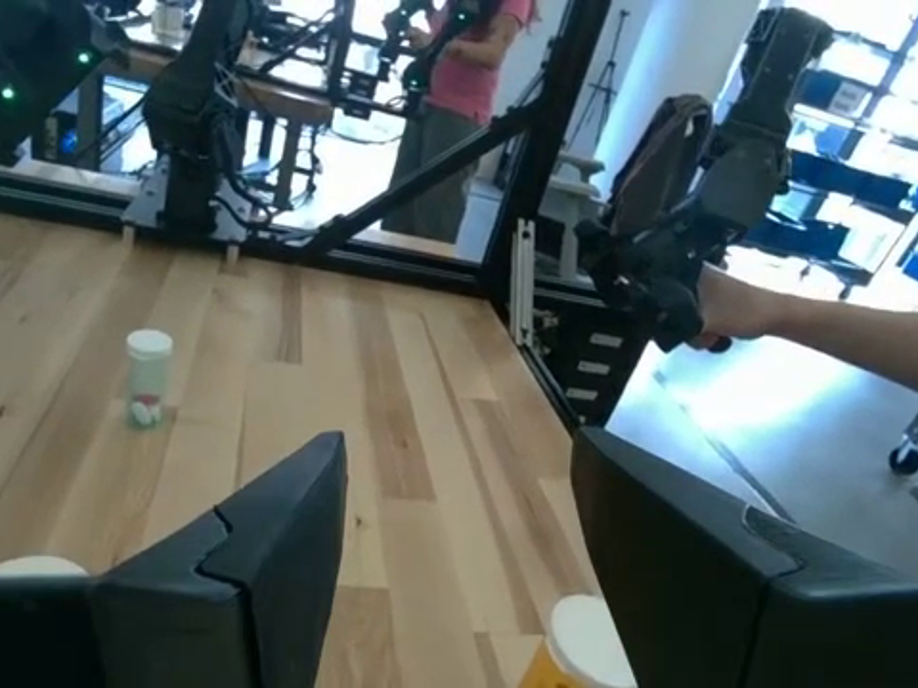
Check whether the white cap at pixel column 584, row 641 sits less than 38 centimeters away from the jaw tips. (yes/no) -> Yes
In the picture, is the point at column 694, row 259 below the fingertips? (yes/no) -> No
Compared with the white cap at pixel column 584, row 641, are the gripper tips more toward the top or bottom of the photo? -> Top
